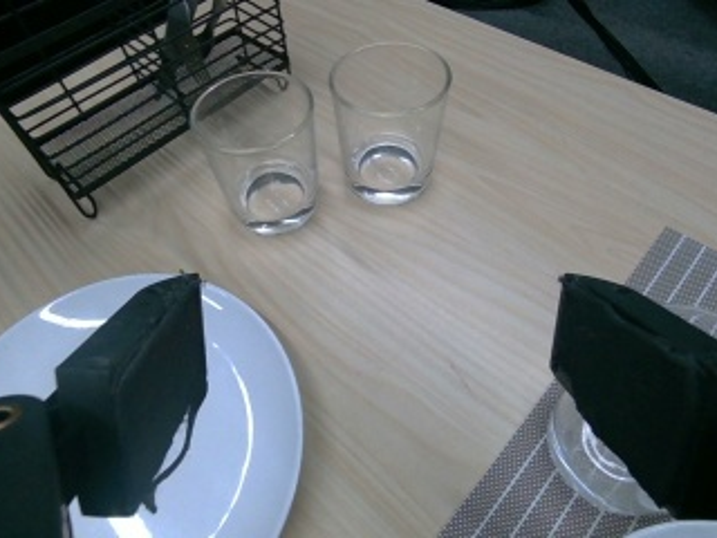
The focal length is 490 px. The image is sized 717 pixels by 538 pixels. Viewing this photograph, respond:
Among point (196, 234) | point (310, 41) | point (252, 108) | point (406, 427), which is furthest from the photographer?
point (310, 41)

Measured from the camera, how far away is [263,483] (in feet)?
0.772

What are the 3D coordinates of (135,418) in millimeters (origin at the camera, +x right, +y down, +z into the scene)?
(-31, 21, 65)

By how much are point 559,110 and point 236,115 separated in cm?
25.6

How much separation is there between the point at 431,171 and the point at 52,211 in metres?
0.286

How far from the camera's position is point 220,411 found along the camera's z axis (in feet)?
0.862

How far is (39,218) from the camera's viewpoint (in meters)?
0.355

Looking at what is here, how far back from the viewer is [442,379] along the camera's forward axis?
0.907 feet

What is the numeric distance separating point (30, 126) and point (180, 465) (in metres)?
0.340

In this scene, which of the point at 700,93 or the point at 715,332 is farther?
the point at 700,93

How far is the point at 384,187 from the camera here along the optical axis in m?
0.332

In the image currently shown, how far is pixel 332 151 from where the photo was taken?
38.2 centimetres

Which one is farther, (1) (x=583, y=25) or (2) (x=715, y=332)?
(1) (x=583, y=25)

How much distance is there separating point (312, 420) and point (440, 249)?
0.453ft

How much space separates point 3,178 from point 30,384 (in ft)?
0.675

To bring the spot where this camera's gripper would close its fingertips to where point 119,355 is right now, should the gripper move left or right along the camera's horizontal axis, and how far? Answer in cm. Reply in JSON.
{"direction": "left", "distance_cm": 3.5}

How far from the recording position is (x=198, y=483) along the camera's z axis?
0.243 meters

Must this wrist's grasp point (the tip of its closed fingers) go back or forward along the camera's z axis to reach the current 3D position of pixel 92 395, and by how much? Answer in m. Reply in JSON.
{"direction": "back", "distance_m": 0.052}

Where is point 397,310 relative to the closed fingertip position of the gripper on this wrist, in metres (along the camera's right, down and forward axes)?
(0.020, 0.017, 0.189)

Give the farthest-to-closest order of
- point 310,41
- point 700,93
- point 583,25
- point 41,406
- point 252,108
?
point 583,25, point 700,93, point 310,41, point 252,108, point 41,406

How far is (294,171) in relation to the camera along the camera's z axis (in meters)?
0.293

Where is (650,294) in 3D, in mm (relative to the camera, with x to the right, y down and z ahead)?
(177, 16, 302)

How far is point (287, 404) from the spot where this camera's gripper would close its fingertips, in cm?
15.5

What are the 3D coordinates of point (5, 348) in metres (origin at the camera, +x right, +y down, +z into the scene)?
(-0.206, 0.047, 0.272)

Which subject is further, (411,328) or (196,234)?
(196,234)

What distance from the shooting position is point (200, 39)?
37.0cm

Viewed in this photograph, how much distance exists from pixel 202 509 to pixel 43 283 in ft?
0.646
